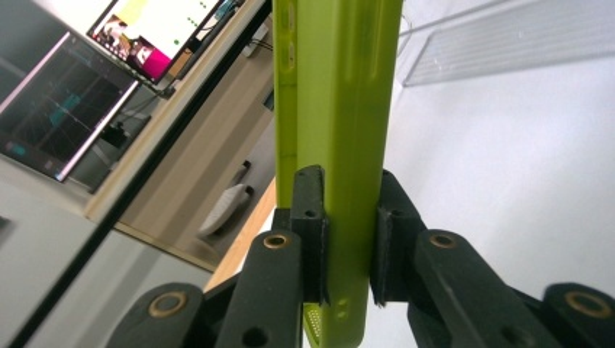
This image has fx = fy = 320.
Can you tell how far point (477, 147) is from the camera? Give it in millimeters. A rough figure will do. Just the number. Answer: 268
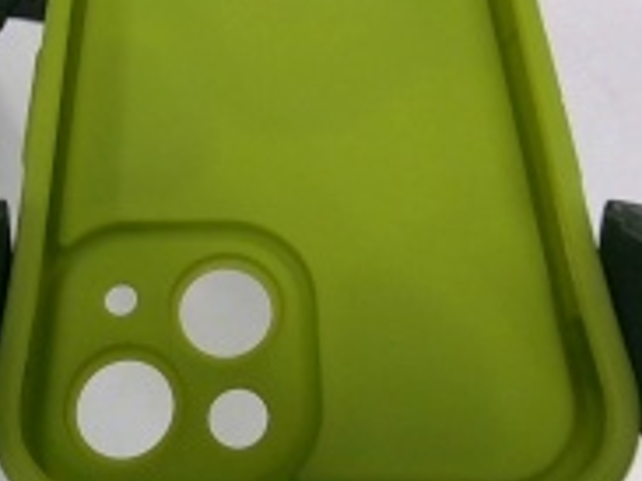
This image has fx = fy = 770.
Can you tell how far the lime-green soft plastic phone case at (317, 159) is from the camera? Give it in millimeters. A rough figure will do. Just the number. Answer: 98
